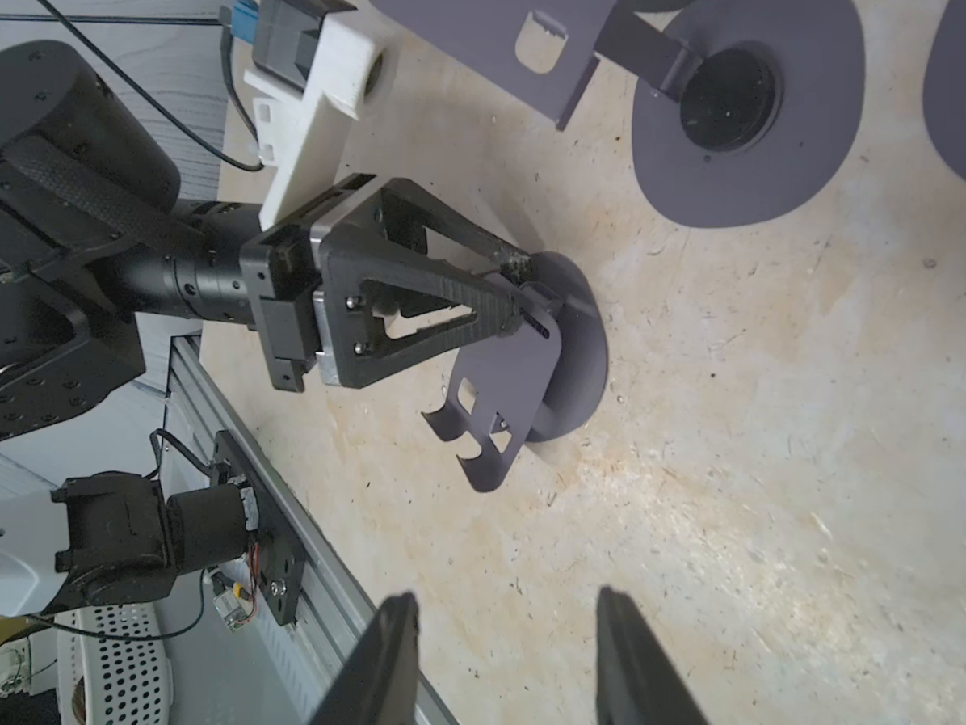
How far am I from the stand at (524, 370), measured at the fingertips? 0.150 m
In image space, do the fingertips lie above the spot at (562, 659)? yes
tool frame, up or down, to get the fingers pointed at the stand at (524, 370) down
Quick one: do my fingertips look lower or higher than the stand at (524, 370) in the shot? lower
